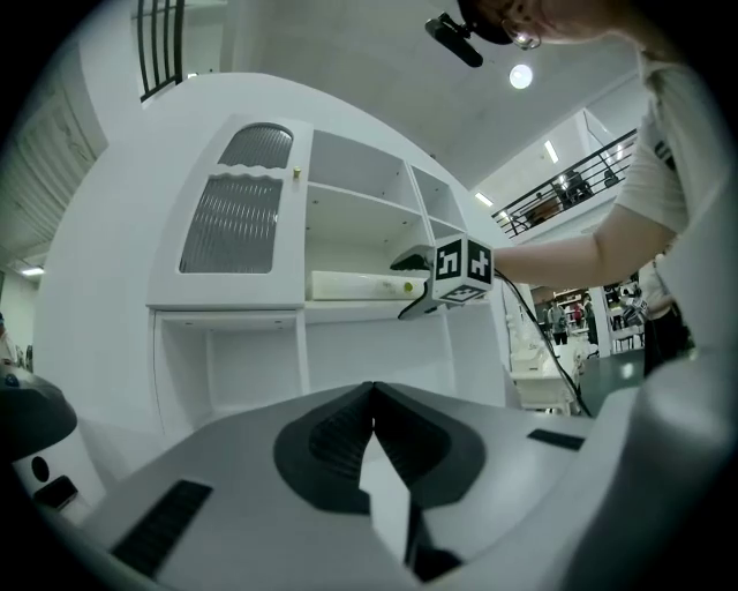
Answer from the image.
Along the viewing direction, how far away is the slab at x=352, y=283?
0.360m

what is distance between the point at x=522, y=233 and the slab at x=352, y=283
6.804m

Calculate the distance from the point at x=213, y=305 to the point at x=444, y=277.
0.364m

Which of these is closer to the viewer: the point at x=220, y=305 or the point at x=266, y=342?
the point at x=220, y=305

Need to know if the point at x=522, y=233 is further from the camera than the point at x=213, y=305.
yes

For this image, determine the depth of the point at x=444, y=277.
0.233m

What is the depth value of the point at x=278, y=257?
0.299m

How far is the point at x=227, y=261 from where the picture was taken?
0.257m

